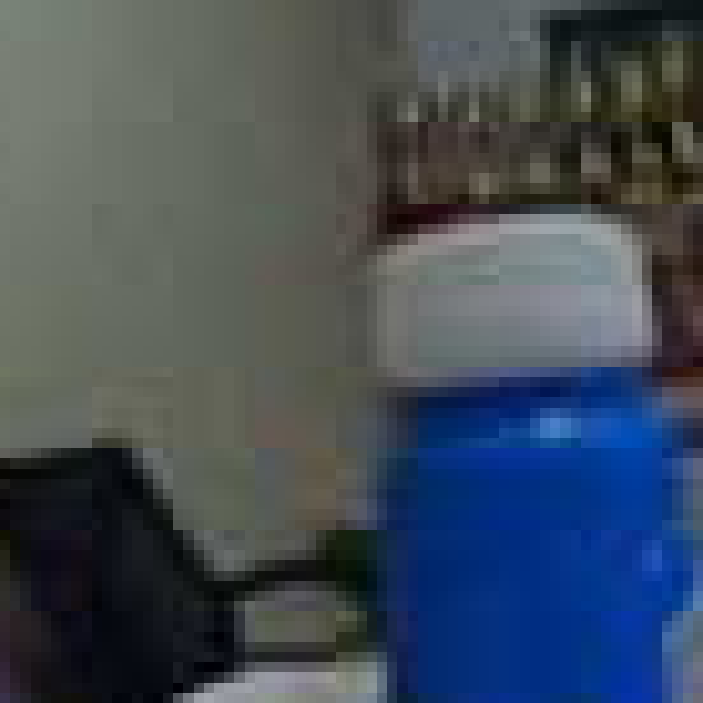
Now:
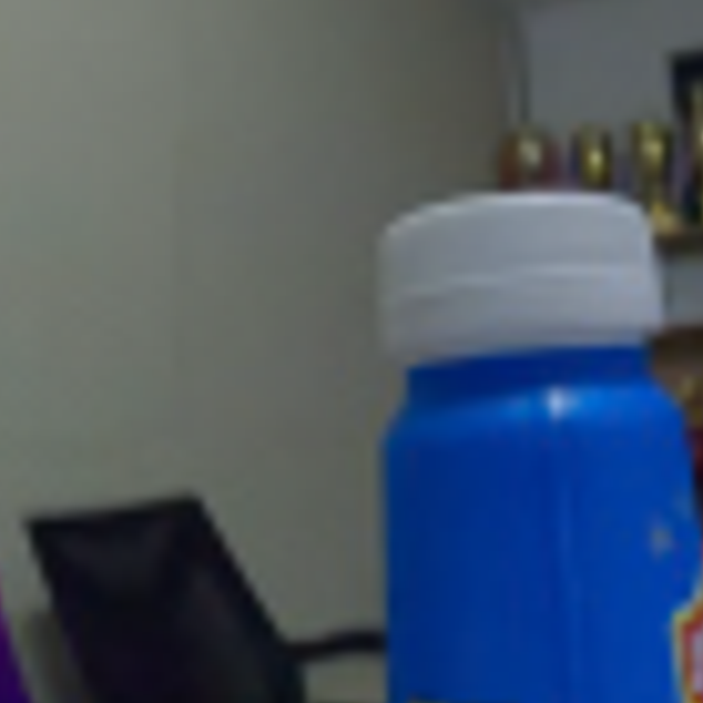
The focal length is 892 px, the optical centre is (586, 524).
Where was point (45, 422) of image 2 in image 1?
out of view
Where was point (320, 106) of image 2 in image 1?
[218, 71]
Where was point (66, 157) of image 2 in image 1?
out of view
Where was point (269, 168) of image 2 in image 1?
[172, 129]
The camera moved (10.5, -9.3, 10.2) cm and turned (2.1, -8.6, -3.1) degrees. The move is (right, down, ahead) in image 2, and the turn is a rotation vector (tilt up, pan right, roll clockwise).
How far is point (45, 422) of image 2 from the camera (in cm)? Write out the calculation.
In image 1: out of view, so can't triangulate
Depth ≈ 154.7 cm
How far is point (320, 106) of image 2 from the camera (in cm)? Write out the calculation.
In image 1: (218, 71)
Lens distortion: too large to triangulate
Depth ≈ 239.7 cm
